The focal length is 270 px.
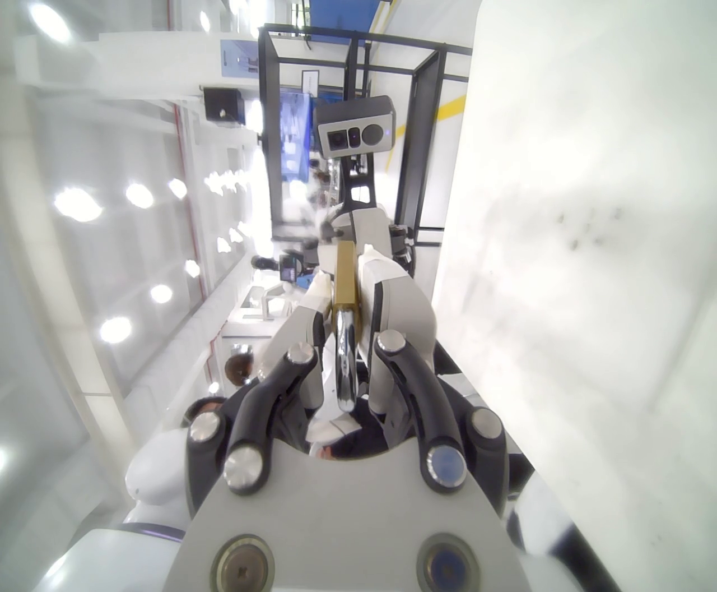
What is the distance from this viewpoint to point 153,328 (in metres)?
4.389

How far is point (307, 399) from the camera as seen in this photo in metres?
0.089

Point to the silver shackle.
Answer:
(345,359)

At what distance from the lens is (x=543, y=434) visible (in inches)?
11.21

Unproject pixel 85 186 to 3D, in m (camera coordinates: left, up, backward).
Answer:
(3.382, 1.239, -3.085)

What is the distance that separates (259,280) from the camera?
5769mm

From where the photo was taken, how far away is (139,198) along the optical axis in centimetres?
384.1

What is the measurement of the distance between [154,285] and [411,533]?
17.922 ft

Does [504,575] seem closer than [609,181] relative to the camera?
Yes

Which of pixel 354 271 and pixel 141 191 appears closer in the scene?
pixel 354 271

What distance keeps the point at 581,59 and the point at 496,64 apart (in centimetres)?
16.5

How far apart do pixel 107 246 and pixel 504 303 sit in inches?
189.87

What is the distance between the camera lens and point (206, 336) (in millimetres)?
5056

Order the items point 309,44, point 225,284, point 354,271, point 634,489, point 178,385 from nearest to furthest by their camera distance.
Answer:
point 354,271
point 634,489
point 309,44
point 178,385
point 225,284

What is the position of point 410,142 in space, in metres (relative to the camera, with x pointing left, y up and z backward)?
(-0.254, 0.706, -1.306)

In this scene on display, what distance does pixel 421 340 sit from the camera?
3.79 inches

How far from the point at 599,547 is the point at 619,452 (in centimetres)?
9.3

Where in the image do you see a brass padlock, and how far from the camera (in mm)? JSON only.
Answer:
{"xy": [341, 279], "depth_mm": 126}

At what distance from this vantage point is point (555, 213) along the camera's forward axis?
0.274 metres
